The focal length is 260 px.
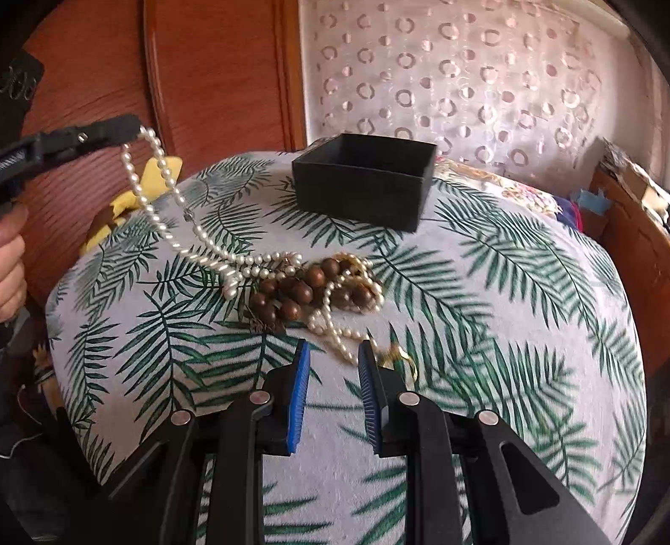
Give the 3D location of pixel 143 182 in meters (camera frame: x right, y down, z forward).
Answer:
(-0.485, -0.236, 0.504)

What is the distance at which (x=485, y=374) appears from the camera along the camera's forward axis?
132 mm

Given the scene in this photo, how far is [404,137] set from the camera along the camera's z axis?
1.860 meters

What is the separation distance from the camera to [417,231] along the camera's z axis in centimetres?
23.5

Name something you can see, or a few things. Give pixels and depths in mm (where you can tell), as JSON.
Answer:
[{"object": "pearl necklace", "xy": [156, 218]}, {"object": "gold ring", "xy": [399, 354]}, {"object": "round table", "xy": [505, 295], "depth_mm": 175}]

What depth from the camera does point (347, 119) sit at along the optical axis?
6.490ft

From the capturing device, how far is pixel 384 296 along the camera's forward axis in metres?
0.183

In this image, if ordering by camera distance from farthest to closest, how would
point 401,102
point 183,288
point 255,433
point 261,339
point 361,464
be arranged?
1. point 401,102
2. point 183,288
3. point 261,339
4. point 361,464
5. point 255,433

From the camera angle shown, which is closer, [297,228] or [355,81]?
[297,228]

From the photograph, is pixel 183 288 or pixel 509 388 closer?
pixel 509 388

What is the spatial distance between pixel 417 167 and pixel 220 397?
0.313 meters

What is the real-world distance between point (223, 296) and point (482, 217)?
10.90 inches

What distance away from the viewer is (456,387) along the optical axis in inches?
5.06

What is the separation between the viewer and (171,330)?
0.167 meters

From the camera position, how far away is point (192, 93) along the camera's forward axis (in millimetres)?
710

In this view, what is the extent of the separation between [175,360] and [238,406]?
115mm

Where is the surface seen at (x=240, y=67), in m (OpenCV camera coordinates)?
(-0.413, -0.910, 0.833)

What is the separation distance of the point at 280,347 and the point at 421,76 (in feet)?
6.897
